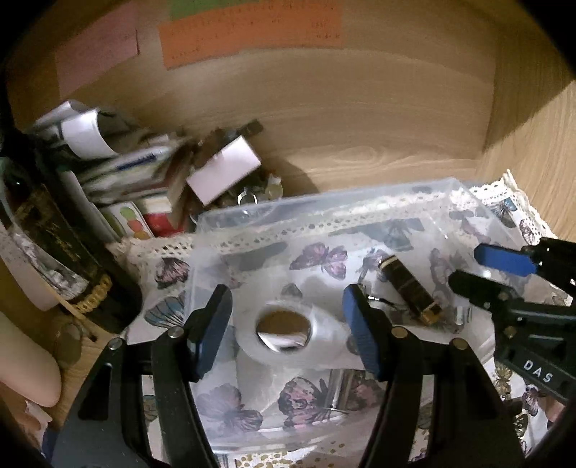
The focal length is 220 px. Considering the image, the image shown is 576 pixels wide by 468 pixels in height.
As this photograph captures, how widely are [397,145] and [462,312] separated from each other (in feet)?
0.795

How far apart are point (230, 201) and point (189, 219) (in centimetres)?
4.7

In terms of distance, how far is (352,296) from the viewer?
4.09 inches

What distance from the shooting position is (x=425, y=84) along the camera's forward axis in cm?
21.6

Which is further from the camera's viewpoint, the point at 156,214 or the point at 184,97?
the point at 184,97

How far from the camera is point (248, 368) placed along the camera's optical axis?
5.58 inches

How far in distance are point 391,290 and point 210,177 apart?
7.88 inches

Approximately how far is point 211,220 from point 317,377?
5.66 inches

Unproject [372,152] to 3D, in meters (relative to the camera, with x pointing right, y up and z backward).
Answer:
(0.120, 0.114, -0.286)

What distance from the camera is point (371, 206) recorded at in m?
0.257

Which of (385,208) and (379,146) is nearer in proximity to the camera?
(385,208)

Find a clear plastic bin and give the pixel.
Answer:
(324, 205)

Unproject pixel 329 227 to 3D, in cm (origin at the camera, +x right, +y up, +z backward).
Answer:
(4.6, 0.5, -24.5)

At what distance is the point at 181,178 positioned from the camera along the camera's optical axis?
19.3cm

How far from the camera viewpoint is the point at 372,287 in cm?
18.8

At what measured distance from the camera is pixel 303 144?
0.880 ft

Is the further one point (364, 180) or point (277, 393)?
point (364, 180)

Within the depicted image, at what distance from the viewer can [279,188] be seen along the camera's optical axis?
9.34 inches
